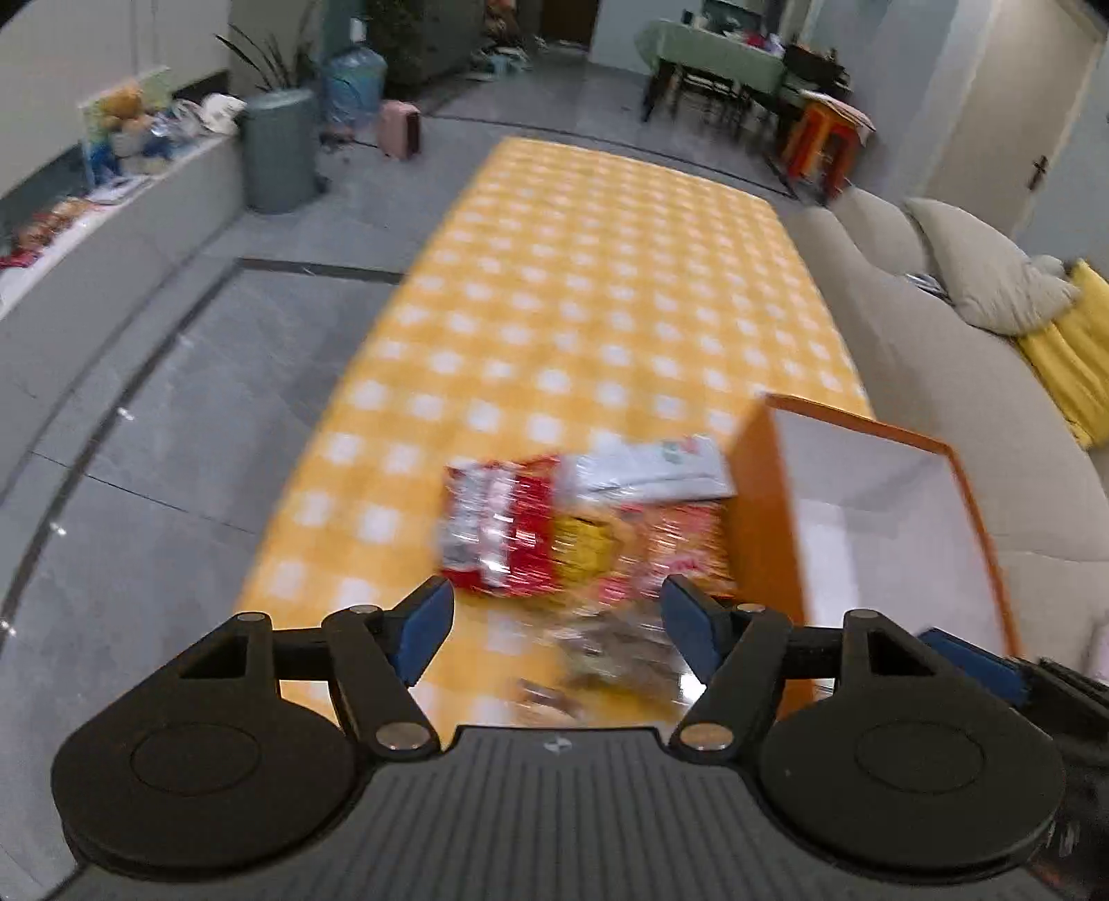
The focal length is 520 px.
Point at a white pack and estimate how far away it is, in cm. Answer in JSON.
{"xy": [652, 465], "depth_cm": 40.0}
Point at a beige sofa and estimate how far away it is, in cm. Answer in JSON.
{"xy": [936, 333], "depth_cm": 77.7}
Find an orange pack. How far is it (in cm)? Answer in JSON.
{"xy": [666, 548], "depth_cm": 35.1}
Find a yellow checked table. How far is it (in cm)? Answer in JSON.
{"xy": [597, 292], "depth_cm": 59.5}
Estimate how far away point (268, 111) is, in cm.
110.4
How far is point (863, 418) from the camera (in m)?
0.362
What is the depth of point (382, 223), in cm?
139.7
